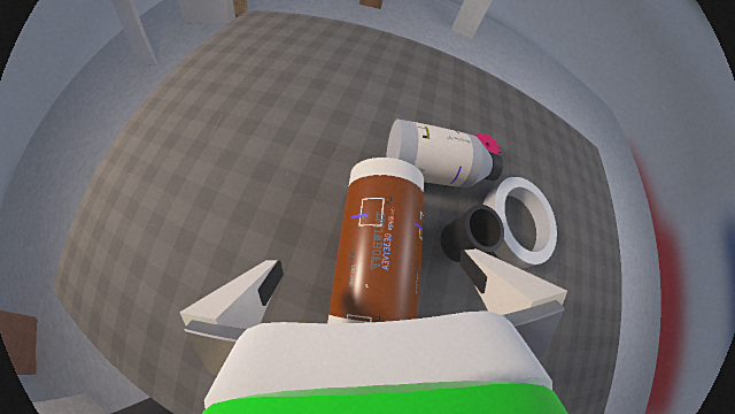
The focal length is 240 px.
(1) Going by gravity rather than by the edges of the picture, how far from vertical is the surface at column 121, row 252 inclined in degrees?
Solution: 90°
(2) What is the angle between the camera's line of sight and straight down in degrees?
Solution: 24°
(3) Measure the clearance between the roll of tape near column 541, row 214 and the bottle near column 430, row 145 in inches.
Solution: 0.3 inches
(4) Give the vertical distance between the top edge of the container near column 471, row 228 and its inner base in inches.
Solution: 1.5 inches
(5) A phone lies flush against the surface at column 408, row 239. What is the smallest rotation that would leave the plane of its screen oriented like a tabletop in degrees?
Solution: 24°
